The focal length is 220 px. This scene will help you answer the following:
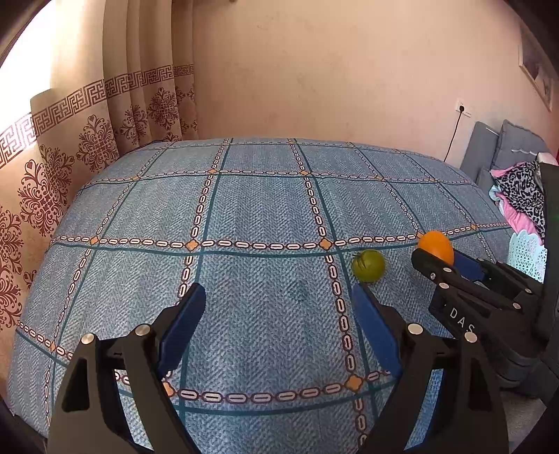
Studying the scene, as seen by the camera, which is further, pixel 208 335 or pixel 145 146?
pixel 145 146

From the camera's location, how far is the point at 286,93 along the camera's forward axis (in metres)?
0.858

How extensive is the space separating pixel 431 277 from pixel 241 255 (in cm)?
15.9

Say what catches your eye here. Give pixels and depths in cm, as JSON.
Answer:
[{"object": "bed", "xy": [244, 224], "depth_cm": 21.3}]

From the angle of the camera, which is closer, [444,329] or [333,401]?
[333,401]

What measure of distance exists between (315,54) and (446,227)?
0.928 metres

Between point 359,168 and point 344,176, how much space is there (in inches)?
1.88

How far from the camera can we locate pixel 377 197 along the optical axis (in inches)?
10.49

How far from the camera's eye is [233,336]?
5.33 inches

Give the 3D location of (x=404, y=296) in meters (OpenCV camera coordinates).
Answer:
(0.117, 0.062, 0.165)

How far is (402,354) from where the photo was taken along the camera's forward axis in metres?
0.060

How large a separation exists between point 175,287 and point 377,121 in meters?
1.167

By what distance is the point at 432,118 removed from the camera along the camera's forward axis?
2.902 ft

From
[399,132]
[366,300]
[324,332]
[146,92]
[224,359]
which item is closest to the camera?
[366,300]

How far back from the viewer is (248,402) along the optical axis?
10.3 cm

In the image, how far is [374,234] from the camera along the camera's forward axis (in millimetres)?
217

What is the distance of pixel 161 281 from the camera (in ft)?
0.521

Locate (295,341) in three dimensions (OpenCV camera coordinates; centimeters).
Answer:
(1.3, 8.0, 13.8)
